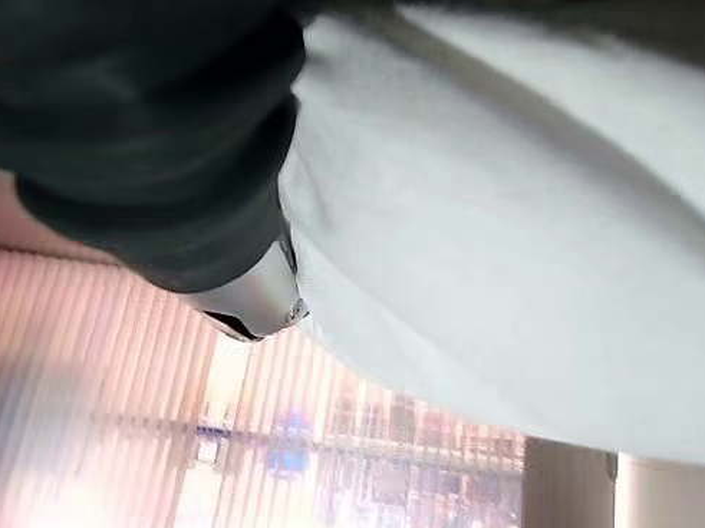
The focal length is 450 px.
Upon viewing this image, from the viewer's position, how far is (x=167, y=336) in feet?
5.641

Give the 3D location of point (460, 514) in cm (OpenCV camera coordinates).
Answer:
(39.5, 92.1, 164.4)

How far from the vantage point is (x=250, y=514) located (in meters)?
1.566

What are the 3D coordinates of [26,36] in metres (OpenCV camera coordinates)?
(-0.069, -0.048, 0.096)

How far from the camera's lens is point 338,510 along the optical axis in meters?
1.604

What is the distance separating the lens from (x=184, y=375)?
5.516 feet

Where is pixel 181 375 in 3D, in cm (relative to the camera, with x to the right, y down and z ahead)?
(-64.6, 42.2, 168.1)

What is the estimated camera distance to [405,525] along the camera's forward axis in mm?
1613

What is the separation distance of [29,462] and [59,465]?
107 mm

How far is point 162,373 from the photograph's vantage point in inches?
65.99

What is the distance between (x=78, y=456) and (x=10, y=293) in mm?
693

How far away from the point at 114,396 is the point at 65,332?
0.321 meters

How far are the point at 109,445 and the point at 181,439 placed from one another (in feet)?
0.829

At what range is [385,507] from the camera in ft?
5.334

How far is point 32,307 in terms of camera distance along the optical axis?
5.633 feet

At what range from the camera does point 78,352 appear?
1677mm

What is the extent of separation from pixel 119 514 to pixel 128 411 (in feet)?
1.142
